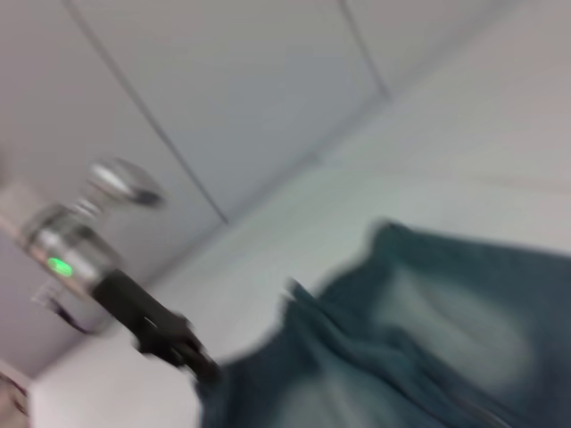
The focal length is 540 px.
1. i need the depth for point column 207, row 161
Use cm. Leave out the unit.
92.1
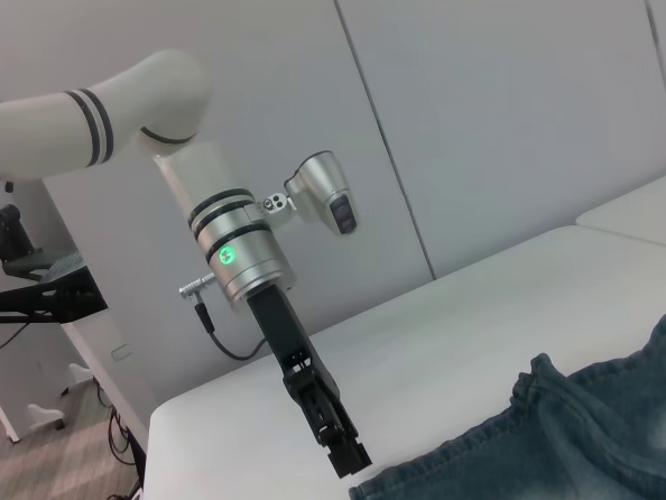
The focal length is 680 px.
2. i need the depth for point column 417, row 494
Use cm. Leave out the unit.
47.6
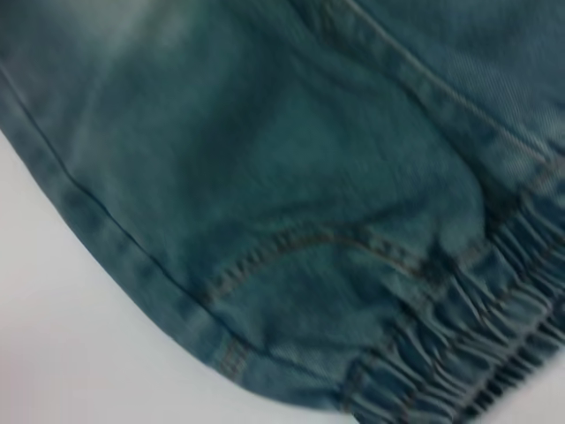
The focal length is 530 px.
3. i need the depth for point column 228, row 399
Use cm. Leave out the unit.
24.9
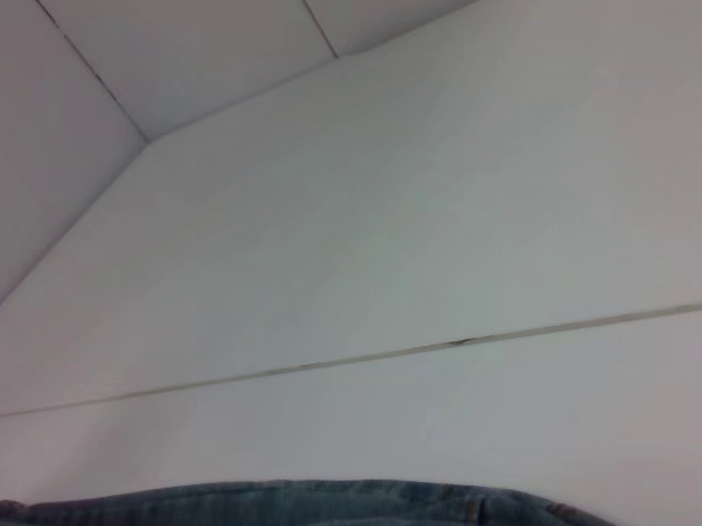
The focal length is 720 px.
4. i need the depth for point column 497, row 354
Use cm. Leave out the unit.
37.5
